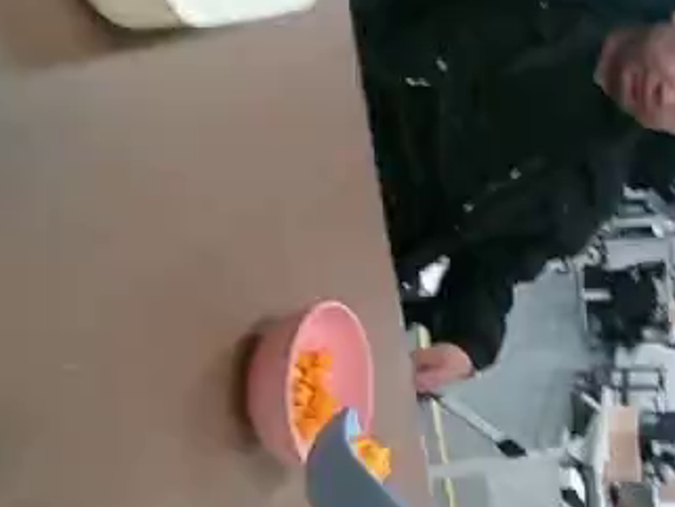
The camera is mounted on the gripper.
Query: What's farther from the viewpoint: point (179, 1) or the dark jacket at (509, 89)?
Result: The dark jacket at (509, 89).
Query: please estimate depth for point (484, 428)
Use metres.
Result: 2.9 m.
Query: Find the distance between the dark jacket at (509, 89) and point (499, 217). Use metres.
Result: 0.2 m.
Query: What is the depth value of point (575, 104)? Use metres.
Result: 1.2 m.
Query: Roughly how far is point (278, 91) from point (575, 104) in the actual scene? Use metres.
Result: 0.7 m.
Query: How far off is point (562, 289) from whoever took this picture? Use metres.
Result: 6.8 m.
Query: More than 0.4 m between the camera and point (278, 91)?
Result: Yes.
